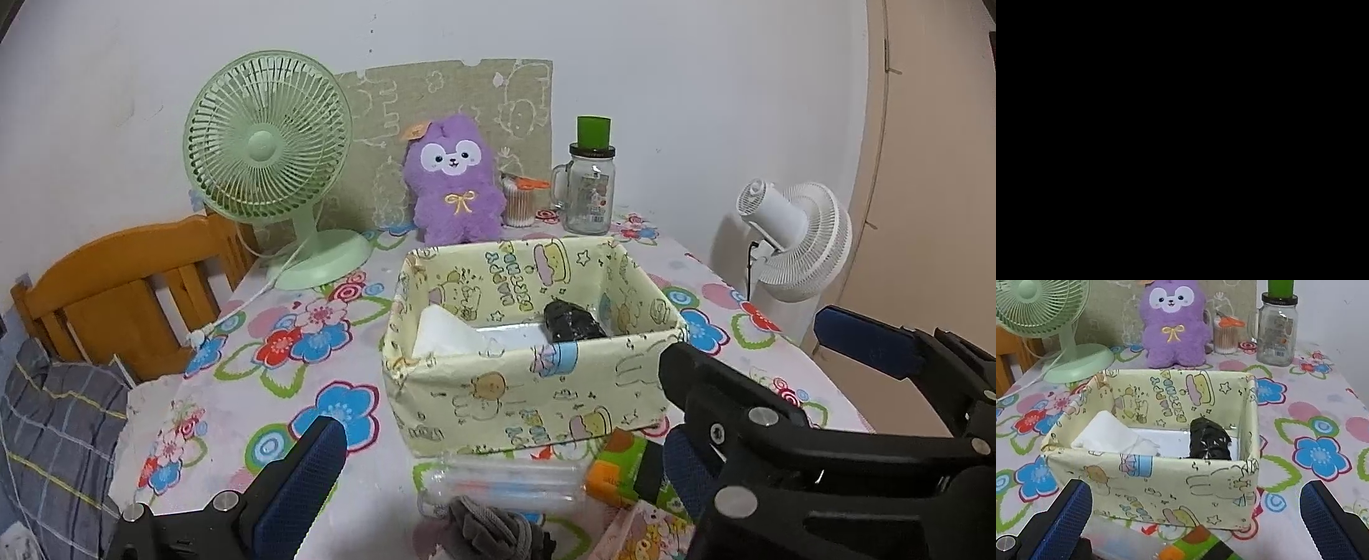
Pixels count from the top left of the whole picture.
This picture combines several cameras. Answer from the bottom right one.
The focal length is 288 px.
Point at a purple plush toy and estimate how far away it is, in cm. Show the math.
Location: (1175, 319)
Opposite edges: (1142, 320), (1203, 315)
Span in pixels = sqrt((1203 - 1142)^2 + (320 - 315)^2) = 61 px
Actual span: about 12.4 cm
Distance = focal length * actual span / span in pixels = 288 * 12.4 / 61 = 58.5 cm
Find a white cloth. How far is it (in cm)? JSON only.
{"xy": [1114, 435], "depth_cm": 30.0}
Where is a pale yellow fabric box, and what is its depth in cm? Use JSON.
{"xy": [1151, 487], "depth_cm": 23.1}
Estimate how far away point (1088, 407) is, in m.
0.314
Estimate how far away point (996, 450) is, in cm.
36.7
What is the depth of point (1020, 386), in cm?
54.1
